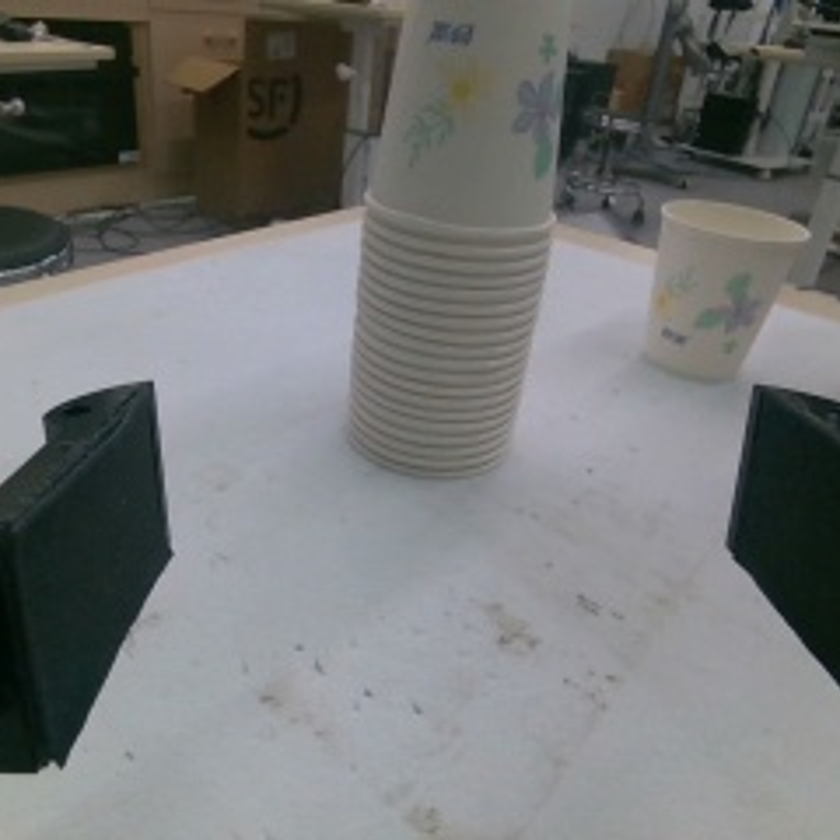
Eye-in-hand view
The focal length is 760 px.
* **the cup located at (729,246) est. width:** 5.7 centimetres
